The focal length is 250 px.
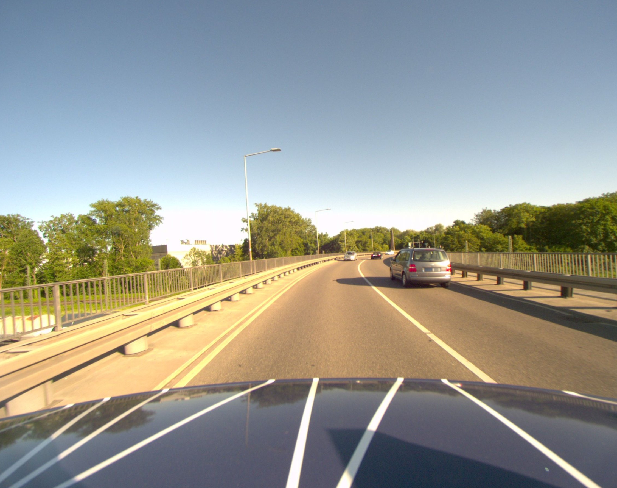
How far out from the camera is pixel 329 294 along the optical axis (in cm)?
955

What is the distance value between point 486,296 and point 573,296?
2136mm

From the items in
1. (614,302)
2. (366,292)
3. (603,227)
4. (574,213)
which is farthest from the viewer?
(574,213)

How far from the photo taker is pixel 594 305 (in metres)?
5.99

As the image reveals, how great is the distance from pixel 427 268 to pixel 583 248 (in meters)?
99.3

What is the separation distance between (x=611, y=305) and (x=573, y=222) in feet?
326

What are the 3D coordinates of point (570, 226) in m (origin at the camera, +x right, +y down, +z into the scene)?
(81.47, -5.60, 75.44)

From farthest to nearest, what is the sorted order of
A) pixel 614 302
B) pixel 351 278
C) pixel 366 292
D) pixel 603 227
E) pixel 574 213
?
pixel 574 213, pixel 603 227, pixel 351 278, pixel 366 292, pixel 614 302

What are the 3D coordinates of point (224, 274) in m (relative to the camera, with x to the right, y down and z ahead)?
(-4.38, 1.60, 13.04)

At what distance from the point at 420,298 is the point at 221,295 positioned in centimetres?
631

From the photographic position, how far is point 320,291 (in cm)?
1034

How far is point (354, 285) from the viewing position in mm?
11542

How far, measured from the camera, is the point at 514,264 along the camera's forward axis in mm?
12046

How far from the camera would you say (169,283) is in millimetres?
8811

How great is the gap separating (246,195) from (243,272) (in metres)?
5.67

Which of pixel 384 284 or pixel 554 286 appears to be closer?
pixel 554 286

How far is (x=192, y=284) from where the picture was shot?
10.2 m

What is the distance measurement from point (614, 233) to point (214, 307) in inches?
4290

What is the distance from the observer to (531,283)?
284 inches

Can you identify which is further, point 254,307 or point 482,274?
point 482,274

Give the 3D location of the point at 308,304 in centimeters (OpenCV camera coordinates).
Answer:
(0, 192, 795)

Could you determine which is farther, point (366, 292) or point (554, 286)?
point (366, 292)

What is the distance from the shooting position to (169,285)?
8.84 metres
